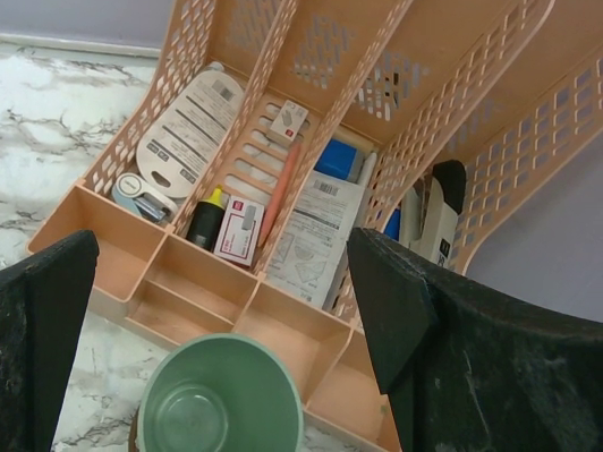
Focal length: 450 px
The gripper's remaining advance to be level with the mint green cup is 1.0 centimeters.
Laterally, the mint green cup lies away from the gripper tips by 0.9 centimeters to the left.
